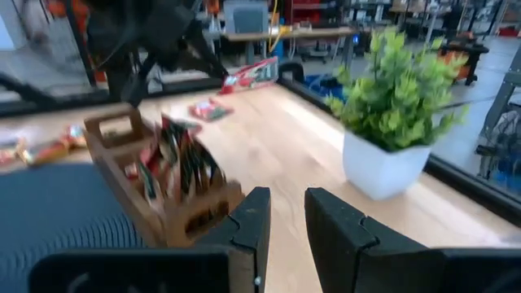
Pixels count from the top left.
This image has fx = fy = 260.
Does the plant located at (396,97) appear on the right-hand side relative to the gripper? yes
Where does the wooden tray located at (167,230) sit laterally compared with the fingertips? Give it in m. left: 0.079 m
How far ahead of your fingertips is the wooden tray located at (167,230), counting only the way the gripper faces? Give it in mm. roughly 59 mm
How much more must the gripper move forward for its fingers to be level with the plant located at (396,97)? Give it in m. roughly 0.128 m
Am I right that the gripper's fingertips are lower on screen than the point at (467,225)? no
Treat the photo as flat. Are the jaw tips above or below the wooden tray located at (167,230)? above
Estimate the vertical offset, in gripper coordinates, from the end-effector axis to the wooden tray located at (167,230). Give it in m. down: 0.067 m
